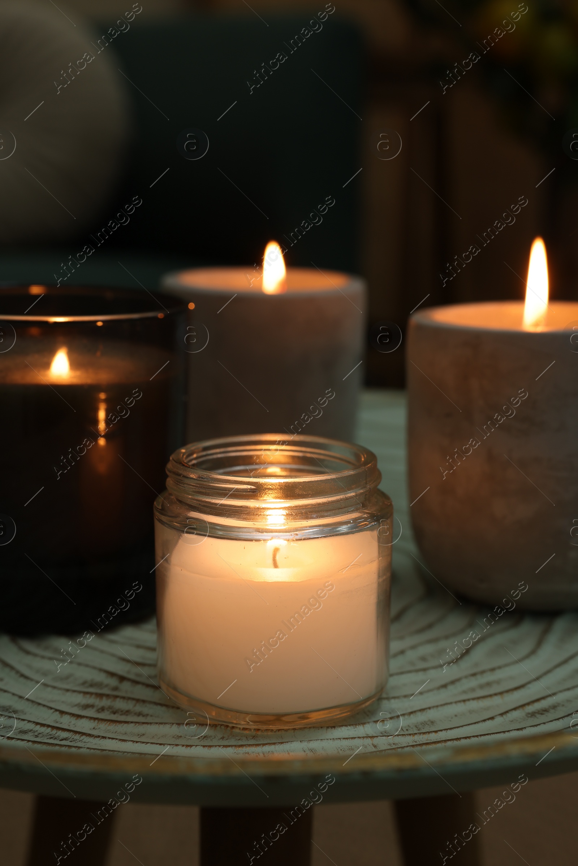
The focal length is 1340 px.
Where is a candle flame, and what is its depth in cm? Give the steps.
Pixel: (536, 287)
Edges: (534, 329), (539, 237)
Size in pixels = sqrt((539 - 534)^2 + (329 - 237)^2) = 92 px
Physical size: about 3.2 cm
Distance from the camera = focal length * physical size / size in pixels = 1340 * 3.2 / 92 = 46.6 cm
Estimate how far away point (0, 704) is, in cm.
37.4
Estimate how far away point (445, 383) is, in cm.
43.1
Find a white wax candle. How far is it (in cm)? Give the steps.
Pixel: (271, 621)
Edges: (159, 614), (385, 626)
Size in pixels = sqrt((385 - 159)^2 + (626 - 614)^2) = 226 px
Physical size: about 6.3 cm
Distance from the camera = focal length * physical size / size in pixels = 1340 * 6.3 / 226 = 37.4 cm
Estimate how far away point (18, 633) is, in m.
0.414
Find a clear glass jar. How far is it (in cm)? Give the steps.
Pixel: (272, 579)
Edges: (272, 434), (275, 727)
Size in pixels = sqrt((275 - 272)^2 + (727 - 434)^2) = 293 px
Physical size: about 8.2 cm
Distance from the camera = focal length * physical size / size in pixels = 1340 * 8.2 / 293 = 37.5 cm
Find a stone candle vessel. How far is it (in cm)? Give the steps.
Pixel: (272, 352)
Edges: (185, 337), (361, 368)
Size in pixels = sqrt((361 - 185)^2 + (368 - 337)^2) = 179 px
Physical size: about 6.8 cm
Distance from the camera = focal length * physical size / size in pixels = 1340 * 6.8 / 179 = 50.9 cm
